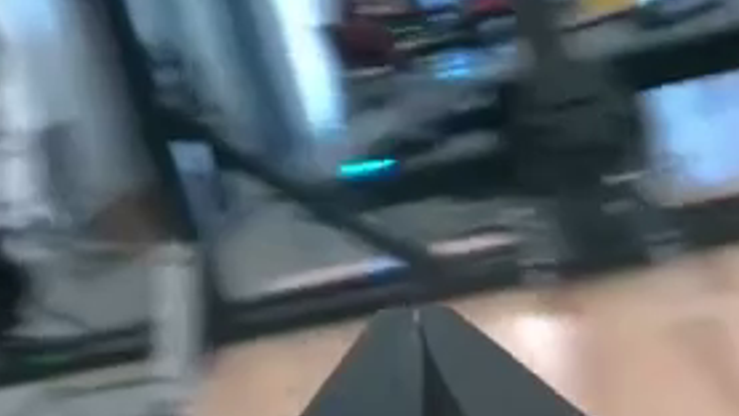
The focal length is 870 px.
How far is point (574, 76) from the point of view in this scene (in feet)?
2.416

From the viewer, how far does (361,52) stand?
4.270m

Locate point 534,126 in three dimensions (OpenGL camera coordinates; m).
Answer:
(0.137, 0.068, -0.729)

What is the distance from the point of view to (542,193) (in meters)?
0.759

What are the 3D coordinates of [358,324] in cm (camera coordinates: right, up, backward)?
(-1.1, -10.5, -78.8)

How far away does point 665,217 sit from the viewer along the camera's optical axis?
76.1cm

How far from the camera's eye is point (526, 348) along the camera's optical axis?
644 millimetres

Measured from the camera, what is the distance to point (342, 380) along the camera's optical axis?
0.083 m

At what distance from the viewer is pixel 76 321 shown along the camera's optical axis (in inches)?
36.17

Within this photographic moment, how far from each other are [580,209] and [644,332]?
0.160m

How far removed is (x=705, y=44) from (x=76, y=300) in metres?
0.764

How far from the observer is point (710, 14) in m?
1.051

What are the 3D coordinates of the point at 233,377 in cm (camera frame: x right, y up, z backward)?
(-11.8, -14.6, -74.6)

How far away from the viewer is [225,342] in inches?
32.89

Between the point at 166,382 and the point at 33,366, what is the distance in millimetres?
221
